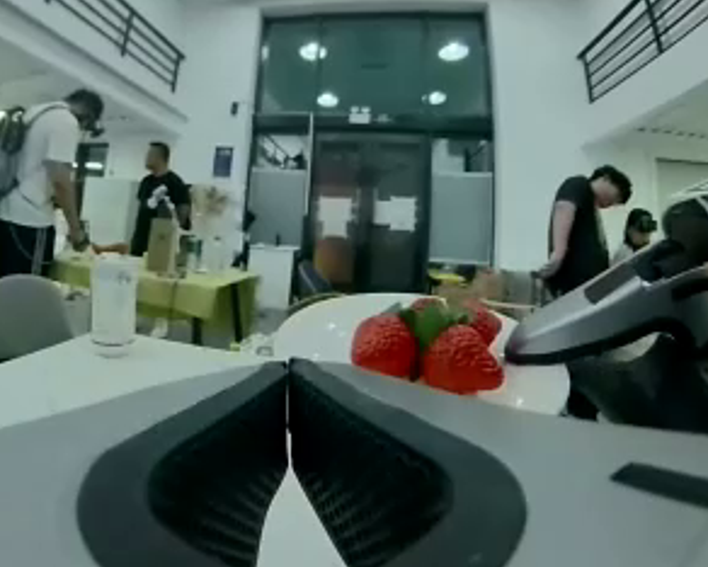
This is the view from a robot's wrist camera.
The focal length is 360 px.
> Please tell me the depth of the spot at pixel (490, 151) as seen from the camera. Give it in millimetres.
Close to 5175 mm.
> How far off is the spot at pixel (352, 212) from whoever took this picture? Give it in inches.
About 210.5 in.
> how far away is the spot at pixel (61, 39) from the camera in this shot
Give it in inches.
Its depth is about 90.1 in.
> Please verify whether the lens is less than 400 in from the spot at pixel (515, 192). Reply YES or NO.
YES.
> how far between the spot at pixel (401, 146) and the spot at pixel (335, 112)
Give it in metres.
Roughly 1.118 m in a straight line.
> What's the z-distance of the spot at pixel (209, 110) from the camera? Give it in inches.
Close to 190.2 in.
